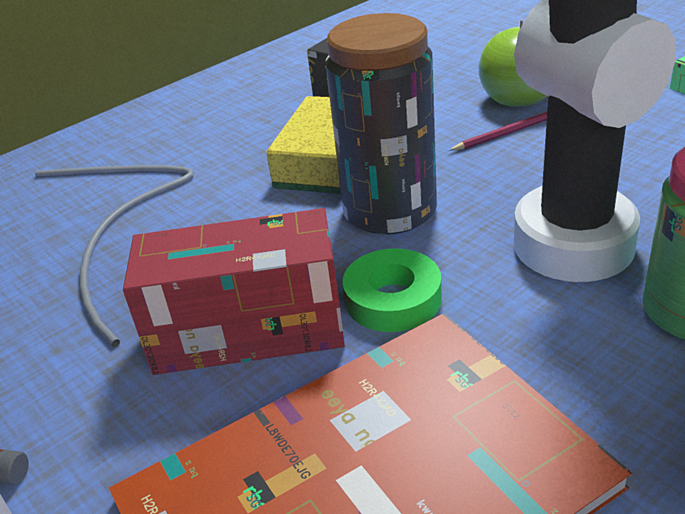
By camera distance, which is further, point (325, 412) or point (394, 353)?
point (394, 353)

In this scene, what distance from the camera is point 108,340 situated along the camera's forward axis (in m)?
0.542

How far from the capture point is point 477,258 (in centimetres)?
58.2

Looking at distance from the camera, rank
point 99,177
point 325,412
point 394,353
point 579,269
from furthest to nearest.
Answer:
point 99,177, point 579,269, point 394,353, point 325,412

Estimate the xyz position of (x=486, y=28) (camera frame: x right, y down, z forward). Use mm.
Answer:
(170, -271, 927)

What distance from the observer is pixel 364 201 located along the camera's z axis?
1.956 feet

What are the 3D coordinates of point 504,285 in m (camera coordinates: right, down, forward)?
(0.115, 0.020, 0.554)

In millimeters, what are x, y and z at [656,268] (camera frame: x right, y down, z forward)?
(195, 7, 484)

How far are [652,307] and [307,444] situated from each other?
0.237 metres

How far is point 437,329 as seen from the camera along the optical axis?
0.506 metres

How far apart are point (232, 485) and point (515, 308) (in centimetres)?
22.7

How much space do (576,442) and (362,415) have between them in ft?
0.393

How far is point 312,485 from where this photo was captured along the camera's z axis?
42.0 cm

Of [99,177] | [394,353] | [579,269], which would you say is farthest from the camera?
[99,177]

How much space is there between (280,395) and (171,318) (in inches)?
3.28

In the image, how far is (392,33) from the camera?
543 millimetres

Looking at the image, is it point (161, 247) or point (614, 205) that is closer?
point (161, 247)

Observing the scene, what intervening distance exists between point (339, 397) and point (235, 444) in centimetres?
6.7

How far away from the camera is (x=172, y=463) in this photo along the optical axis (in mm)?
440

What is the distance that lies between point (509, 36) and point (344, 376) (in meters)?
0.402

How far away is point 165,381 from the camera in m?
0.511

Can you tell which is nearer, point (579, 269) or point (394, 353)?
point (394, 353)

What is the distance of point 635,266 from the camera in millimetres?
556
